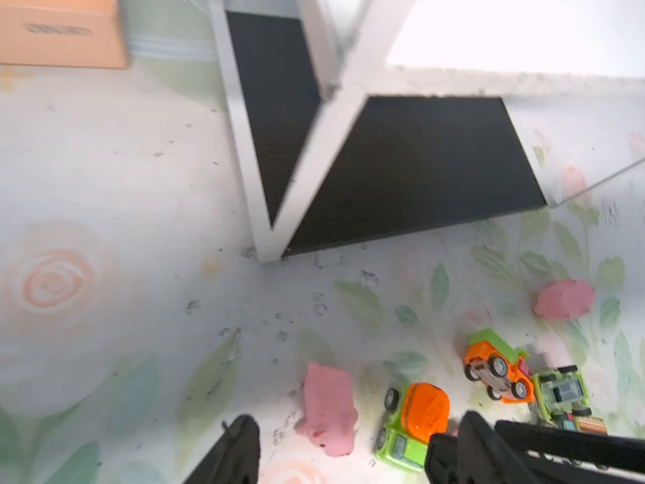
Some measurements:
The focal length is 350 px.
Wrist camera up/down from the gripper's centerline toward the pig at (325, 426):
Down.
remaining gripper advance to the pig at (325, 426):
0.06 meters.
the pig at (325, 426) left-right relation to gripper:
Left.
